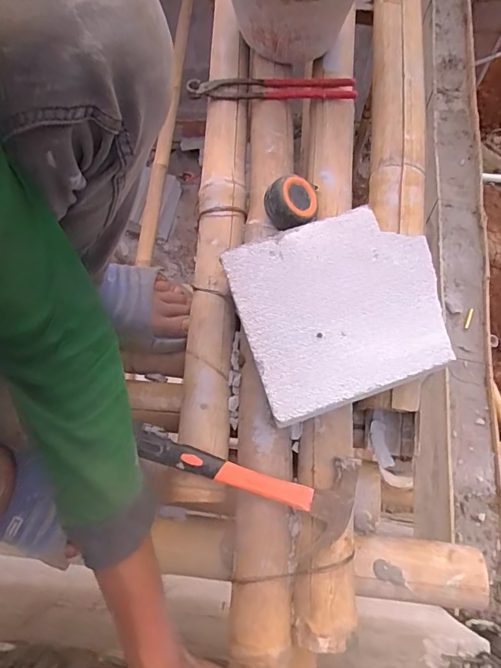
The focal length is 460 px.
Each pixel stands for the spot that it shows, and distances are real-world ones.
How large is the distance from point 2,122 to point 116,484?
0.256 m

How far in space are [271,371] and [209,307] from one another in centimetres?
14.8

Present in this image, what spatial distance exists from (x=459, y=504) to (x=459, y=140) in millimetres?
1038

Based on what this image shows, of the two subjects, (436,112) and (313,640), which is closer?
(313,640)

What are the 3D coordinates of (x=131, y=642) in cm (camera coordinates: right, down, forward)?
(-8.7, 22.8, 36.6)

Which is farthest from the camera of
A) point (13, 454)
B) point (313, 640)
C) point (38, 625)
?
point (38, 625)

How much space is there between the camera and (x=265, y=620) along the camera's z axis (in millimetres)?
481

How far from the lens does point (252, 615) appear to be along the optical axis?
0.486 meters

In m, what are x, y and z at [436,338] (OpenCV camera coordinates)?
(0.194, 0.005, 0.471)

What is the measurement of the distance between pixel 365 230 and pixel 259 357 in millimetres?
189

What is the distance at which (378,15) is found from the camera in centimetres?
71.4

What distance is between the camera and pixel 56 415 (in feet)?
1.153

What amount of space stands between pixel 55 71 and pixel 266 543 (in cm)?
46.1

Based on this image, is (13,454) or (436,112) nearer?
(13,454)

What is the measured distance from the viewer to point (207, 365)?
1.839ft

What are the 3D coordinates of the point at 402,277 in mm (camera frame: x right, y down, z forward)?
(167, -63, 491)

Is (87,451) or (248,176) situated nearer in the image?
(87,451)

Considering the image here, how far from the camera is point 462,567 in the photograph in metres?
0.546

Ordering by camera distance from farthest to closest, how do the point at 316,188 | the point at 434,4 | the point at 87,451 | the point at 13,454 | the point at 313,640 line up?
the point at 434,4 → the point at 316,188 → the point at 13,454 → the point at 313,640 → the point at 87,451

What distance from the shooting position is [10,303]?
11.70 inches

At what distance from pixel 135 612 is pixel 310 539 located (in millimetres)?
207

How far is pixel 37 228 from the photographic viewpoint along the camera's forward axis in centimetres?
29.6

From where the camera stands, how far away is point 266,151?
634 mm
